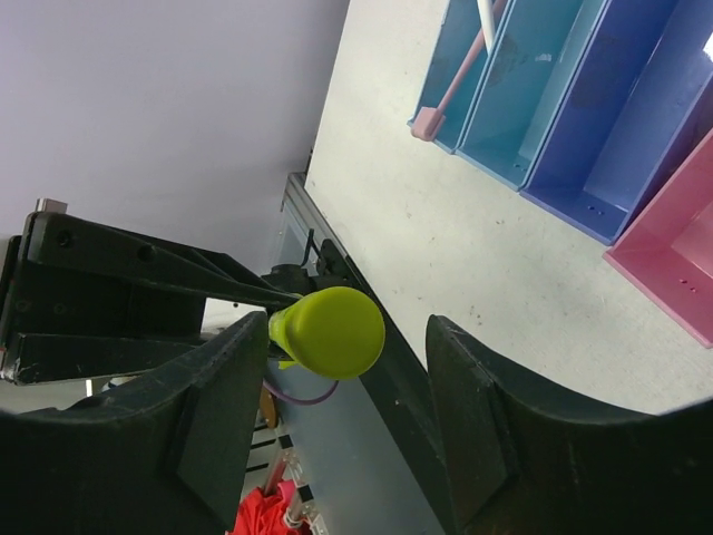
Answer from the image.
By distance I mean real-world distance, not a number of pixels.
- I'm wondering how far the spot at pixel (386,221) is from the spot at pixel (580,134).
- 31.3 cm
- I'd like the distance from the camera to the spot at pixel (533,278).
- 40.2 cm
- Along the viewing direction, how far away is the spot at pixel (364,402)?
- 68.1 cm
